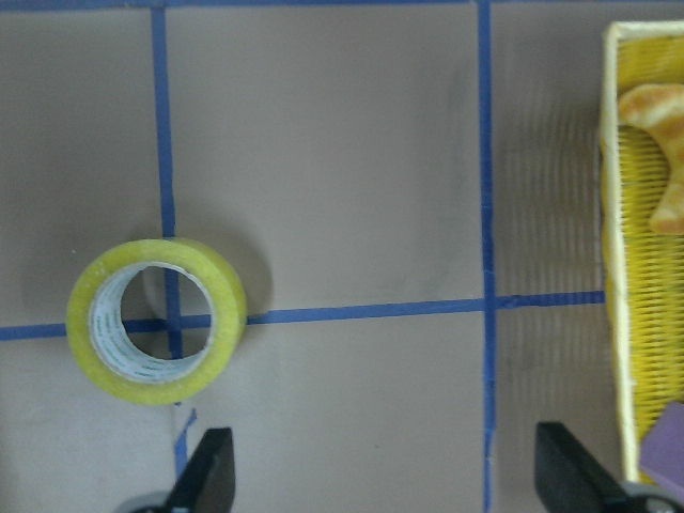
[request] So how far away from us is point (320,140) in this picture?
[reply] 37.4 centimeters.
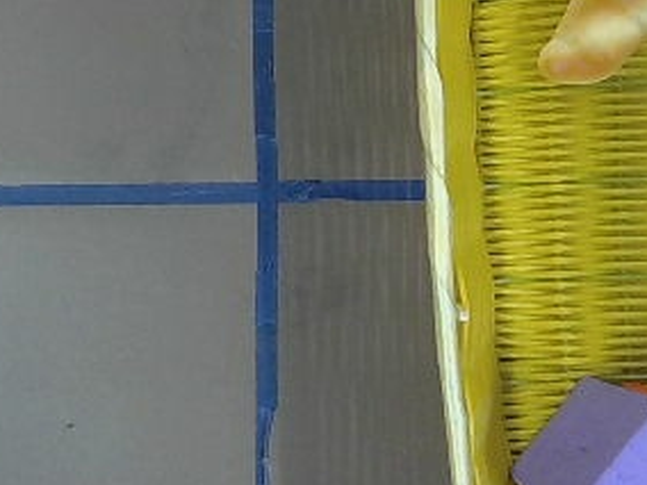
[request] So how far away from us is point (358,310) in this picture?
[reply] 50.7 centimeters.
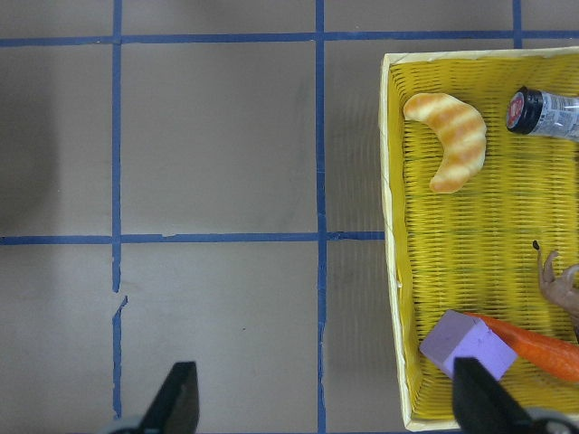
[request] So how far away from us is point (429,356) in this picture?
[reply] 45.2 centimeters.
